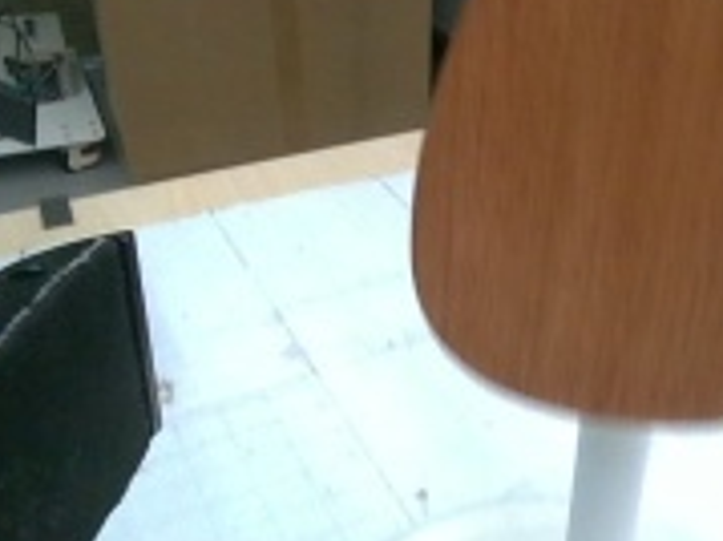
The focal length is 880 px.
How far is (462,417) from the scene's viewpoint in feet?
1.48

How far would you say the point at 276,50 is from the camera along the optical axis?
201.9 cm

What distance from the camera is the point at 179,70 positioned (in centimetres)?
196.6

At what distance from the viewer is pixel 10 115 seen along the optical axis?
1.439 feet

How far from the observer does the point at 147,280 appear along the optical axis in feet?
1.88

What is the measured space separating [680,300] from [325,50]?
1.96 m

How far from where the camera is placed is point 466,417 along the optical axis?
0.45 m

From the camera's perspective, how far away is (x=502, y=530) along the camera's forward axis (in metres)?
0.37

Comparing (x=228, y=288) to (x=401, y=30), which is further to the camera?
(x=401, y=30)

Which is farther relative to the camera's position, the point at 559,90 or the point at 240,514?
the point at 240,514

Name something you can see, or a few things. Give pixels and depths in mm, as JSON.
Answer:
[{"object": "spatula", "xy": [652, 90], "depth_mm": 156}]

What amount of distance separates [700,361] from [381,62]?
2012mm

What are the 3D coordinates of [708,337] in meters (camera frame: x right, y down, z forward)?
(0.073, 0.014, 0.178)

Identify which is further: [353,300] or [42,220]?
[42,220]

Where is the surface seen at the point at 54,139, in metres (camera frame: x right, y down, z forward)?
(-0.693, -0.304, 2.103)

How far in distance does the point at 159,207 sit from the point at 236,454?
290 mm

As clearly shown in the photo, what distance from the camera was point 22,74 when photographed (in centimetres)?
222.0

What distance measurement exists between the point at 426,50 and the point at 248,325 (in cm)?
173.8
